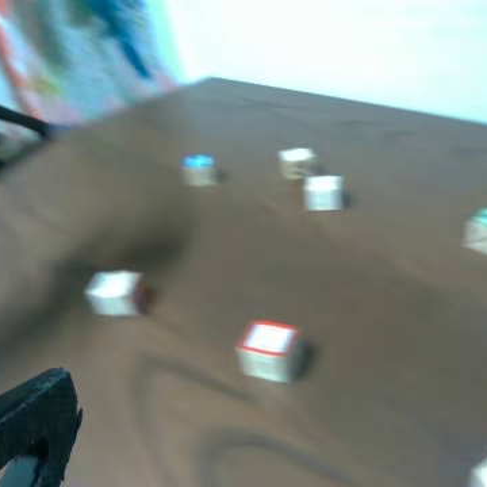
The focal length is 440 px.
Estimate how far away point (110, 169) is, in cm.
68.2
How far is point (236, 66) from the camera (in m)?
1.033
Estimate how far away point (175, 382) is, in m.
0.335
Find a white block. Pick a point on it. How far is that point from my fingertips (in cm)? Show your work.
Where the fingertips would meet: pixel (281, 402), depth ≈ 9.5 cm
White block: pixel (323, 187), depth ≈ 48.5 cm
Ahead = object depth - fingertip depth = 48.5 - 9.5 = 39.0 cm
Right of the fingertips ≈ 4.6 cm
Down from the fingertips ≈ -9.4 cm
Straight-line distance = √(ahead² + right² + down²) = √(39.0² + 4.6² + (-9.4)²) = 40.4 cm
